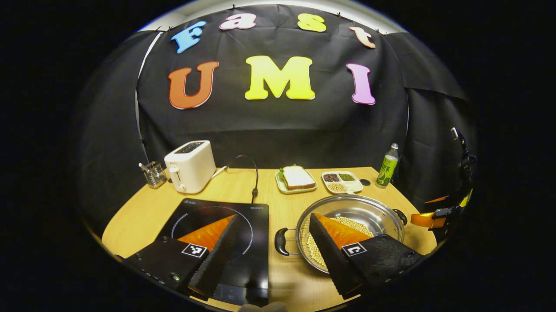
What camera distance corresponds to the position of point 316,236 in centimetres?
12.1

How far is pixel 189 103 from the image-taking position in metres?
0.556

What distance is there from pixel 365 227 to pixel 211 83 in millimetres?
880

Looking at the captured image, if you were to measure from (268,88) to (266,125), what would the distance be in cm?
21.2

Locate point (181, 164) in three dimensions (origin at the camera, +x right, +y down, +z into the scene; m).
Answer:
(-0.301, 0.021, 0.363)

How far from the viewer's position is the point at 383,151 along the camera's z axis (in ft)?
2.285

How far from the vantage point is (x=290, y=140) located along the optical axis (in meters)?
0.668

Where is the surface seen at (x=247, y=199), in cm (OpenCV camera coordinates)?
(-9.5, 15.2, 42.8)

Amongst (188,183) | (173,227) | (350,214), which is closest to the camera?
(173,227)

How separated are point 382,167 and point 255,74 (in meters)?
0.728

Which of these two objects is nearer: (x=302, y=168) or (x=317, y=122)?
(x=302, y=168)

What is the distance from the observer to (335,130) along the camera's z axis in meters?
0.658

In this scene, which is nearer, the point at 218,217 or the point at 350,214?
the point at 218,217

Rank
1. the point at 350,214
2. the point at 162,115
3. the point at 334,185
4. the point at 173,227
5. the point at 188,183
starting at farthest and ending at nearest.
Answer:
the point at 162,115, the point at 334,185, the point at 188,183, the point at 350,214, the point at 173,227

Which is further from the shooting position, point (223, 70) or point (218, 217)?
point (223, 70)

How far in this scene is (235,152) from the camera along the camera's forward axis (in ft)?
2.196

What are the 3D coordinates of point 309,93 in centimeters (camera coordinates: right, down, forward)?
(16.0, -35.8, 59.4)

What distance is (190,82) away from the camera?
514mm

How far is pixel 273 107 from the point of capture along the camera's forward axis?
23.96 inches

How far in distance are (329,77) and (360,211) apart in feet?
2.241

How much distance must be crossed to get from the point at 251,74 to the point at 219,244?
71.2cm

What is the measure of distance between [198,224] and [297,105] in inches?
25.57

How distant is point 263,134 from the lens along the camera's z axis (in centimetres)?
64.8
